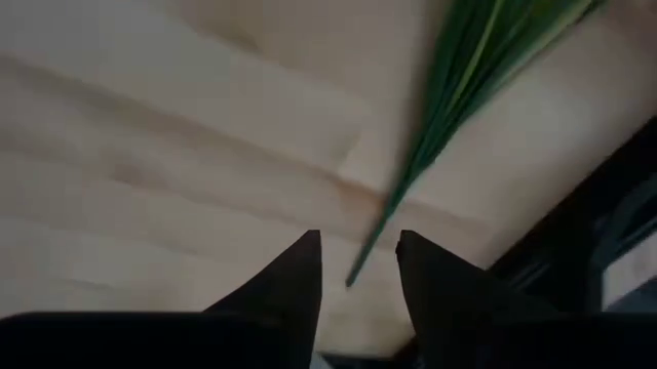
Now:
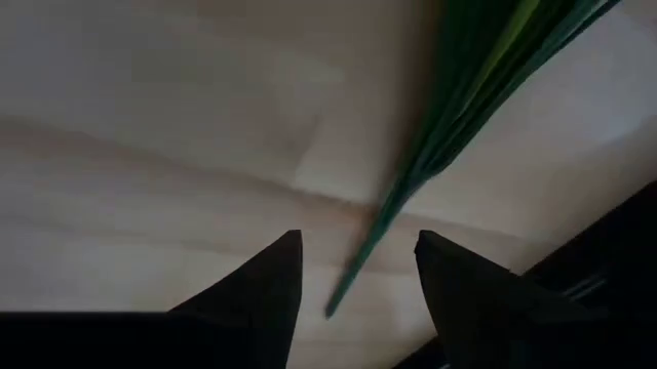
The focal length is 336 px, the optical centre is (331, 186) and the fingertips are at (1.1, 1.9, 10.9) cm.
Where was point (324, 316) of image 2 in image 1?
[345, 287]
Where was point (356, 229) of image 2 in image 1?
[373, 211]
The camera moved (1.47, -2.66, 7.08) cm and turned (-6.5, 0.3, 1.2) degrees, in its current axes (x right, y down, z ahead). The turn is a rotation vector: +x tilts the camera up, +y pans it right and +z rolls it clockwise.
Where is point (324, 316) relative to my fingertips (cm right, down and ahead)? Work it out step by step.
In image 1: (345, 287)
Lens distortion: small
Without the rotation = (345, 287) rotated by (6.5, -0.3, -1.2) degrees = (345, 246)
Disparity in y = 246 - 316 = -70 px
Pixels from centre = 246 - 186 = 60 px
Depth = (focal length * move down - pixels from centre * move ahead) / disparity = (336 * (-2.66) - 60 * 7.08) / (-70) = (-893.76 - 424.8) / (-70) = -1318.56 / (-70) = 18.8 cm
Right of the camera = (x - centre x) * depth / focal length = (324 - 331) * 18.8 / 336 = -0.4 cm
Down from the camera = (y - centre y) * depth / focal length = (316 - 186) * 18.8 / 336 = 7.3 cm
From the fingertips = (right, down, depth) - fingertips = (-0.4, 7.3, 18.8) - (1.1, 1.9, 10.9) = (-1.5, 5.4, 7.9) cm
Between the fingers? no
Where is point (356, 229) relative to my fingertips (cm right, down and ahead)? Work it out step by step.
In image 1: (373, 211)
Lens distortion: small
Without the rotation = (373, 211) rotated by (6.5, -0.3, -1.2) degrees = (371, 172)
Disparity in y = 172 - 229 = -57 px
Pixels from centre = 172 - 186 = -14 px
Depth = (focal length * move down - pixels from centre * move ahead) / disparity = (336 * (-2.66) - (-14) * 7.08) / (-57) = (-893.76 - (-99.12)) / (-57) = -794.64 / (-57) = 13.9 cm
Right of the camera = (x - centre x) * depth / focal length = (356 - 331) * 13.9 / 336 = 1.0 cm
Down from the camera = (y - centre y) * depth / focal length = (229 - 186) * 13.9 / 336 = 1.8 cm
From the fingertips = (right, down, depth) - fingertips = (1.0, 1.8, 13.9) - (1.1, 1.9, 10.9) = (-0.1, -0.1, 3.0) cm
Between the fingers? no
